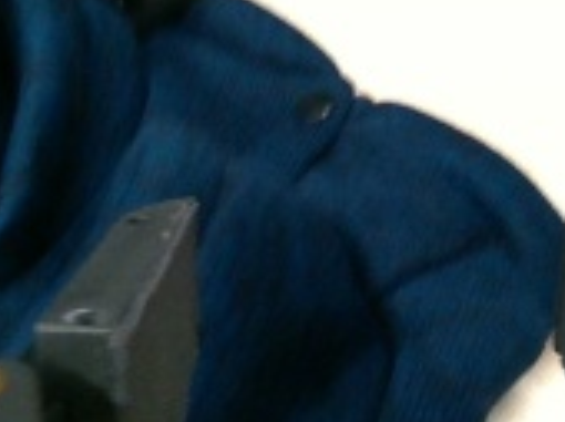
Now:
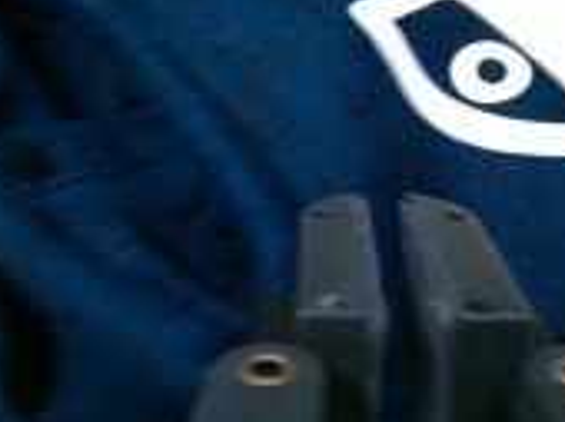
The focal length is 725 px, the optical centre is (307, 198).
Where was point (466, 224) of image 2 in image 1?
on the gripper
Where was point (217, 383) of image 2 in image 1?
on the gripper
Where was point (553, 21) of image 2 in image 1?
hidden
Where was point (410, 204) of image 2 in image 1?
on the gripper
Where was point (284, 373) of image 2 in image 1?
on the gripper
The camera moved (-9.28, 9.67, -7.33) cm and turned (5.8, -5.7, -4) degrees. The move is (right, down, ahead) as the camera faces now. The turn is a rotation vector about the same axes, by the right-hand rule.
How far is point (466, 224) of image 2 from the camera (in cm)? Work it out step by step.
In image 1: it moves with the camera, so can't triangulate
Depth by eye ≈ 9.6 cm
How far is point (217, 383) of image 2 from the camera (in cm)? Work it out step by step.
In image 1: it moves with the camera, so can't triangulate
Depth by eye ≈ 6.6 cm
